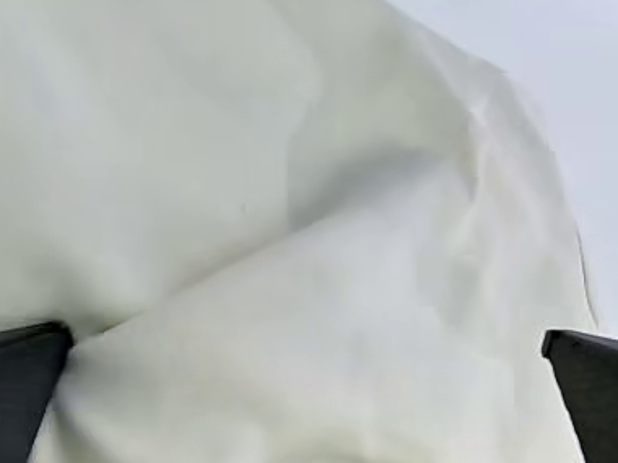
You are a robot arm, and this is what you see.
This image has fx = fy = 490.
Prompt: From the camera, how far is the spot at (0, 244)? Use millimeters. Just the number.
Response: 90

Prompt: Say which is more distant from the camera: the spot at (113, 406) or the spot at (282, 192).
Response: spot at (282, 192)

Prompt: Which has the larger distance to the camera, the spot at (278, 350) or the spot at (314, 148)?
Response: spot at (314, 148)

